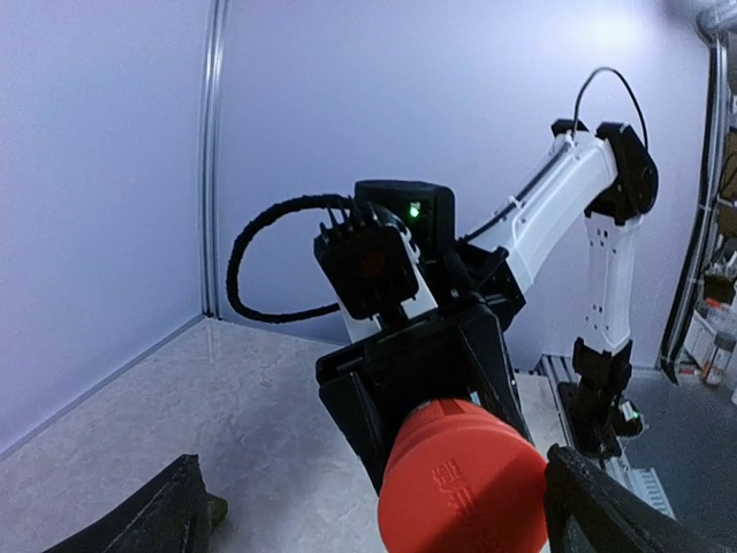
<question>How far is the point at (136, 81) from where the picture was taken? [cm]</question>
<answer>Roughly 55.8 centimeters.</answer>
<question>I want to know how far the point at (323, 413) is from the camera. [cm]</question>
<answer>Roughly 56.3 centimeters.</answer>
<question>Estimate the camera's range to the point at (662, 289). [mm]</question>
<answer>Roughly 676 millimeters.</answer>
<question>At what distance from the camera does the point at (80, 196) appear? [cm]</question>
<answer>Roughly 49.8 centimeters.</answer>
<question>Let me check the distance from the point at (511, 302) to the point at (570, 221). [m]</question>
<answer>Roughly 0.100 meters.</answer>
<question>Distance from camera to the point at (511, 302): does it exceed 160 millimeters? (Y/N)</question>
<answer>Y.</answer>
